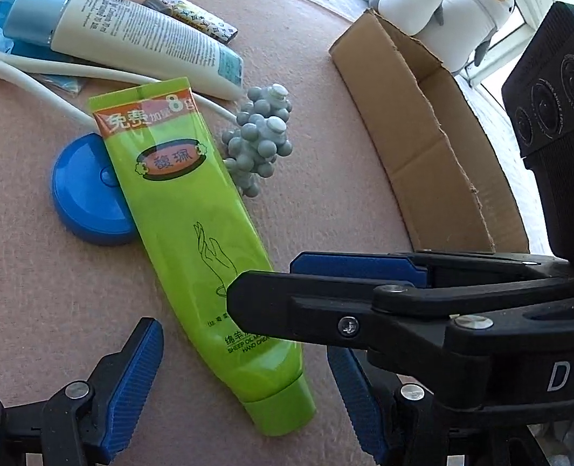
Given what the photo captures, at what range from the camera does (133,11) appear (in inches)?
5.12

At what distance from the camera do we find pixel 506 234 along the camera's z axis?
312 mm

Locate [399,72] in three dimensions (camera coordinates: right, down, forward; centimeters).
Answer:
(9.3, -12.6, 23.3)

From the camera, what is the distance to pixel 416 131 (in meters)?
0.229

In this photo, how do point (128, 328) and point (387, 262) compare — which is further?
point (387, 262)

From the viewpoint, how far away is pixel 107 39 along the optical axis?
12.2 centimetres

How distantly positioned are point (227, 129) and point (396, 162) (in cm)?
13.9

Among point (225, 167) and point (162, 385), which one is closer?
point (162, 385)

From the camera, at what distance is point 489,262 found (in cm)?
11.4

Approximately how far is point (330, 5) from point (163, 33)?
36.3 centimetres

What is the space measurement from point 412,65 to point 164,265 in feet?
1.217

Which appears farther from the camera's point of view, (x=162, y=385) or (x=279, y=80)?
(x=279, y=80)

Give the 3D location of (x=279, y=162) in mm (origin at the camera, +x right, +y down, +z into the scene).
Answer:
(-4, -41, 192)

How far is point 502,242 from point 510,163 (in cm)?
65.0

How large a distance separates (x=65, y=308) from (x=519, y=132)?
0.675ft

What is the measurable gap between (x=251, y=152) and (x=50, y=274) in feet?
0.307

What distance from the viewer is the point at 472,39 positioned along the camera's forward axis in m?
0.535

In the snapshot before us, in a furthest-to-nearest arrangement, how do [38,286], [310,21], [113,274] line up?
[310,21], [113,274], [38,286]

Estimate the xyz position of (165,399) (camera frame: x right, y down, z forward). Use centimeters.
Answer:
(-4.4, 6.3, 10.8)

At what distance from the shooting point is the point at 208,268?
11.6 centimetres

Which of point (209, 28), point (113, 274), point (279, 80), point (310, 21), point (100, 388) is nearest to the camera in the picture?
point (100, 388)

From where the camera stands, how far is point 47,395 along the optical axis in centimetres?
8.3

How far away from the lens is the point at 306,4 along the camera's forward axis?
33.8 centimetres
